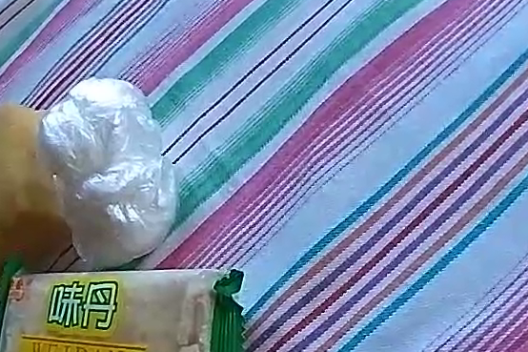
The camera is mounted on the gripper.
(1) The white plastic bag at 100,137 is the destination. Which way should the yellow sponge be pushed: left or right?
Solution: right
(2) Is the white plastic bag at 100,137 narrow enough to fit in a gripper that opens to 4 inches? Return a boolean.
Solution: true
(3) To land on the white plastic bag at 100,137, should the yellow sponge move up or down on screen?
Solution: up
